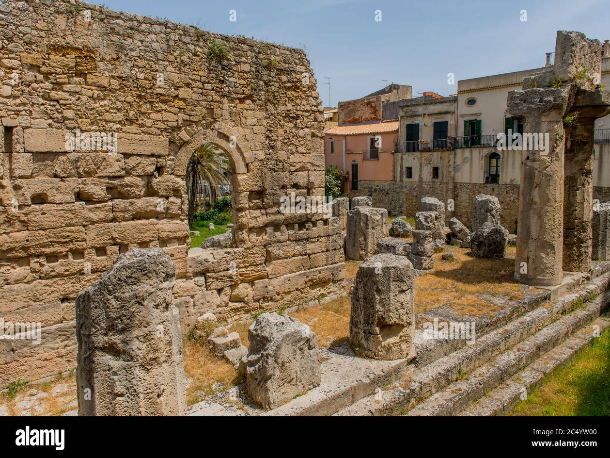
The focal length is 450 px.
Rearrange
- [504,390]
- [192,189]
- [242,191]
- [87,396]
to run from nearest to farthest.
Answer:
1. [87,396]
2. [504,390]
3. [242,191]
4. [192,189]

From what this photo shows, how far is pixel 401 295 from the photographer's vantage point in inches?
236

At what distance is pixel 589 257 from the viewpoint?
10.6m

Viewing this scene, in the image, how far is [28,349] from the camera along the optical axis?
20.8 ft

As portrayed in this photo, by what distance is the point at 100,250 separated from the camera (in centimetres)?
700

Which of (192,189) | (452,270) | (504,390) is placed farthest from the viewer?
(192,189)

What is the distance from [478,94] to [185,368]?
88.7 feet

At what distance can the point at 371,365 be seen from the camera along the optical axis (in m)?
5.91

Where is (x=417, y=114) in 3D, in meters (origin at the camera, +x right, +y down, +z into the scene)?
(7.89, -7.97, 31.07)

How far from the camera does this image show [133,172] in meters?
7.21

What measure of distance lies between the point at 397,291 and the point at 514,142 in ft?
77.8

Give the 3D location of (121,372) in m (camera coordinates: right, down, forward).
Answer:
(-1.50, 1.17, 3.64)

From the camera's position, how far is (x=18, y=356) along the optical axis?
6288 millimetres

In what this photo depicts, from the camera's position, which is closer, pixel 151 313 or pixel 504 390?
pixel 151 313

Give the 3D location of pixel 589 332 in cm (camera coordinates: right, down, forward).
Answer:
(561, 203, 876)

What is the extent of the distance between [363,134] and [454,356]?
2917cm

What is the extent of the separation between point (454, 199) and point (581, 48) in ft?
66.0

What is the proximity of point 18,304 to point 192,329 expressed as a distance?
2713mm

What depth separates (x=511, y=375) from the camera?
6967 millimetres

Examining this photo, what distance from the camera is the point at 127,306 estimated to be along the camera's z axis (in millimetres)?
3638

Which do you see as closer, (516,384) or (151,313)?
(151,313)

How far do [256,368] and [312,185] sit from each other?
517cm

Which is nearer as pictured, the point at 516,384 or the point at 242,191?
the point at 516,384
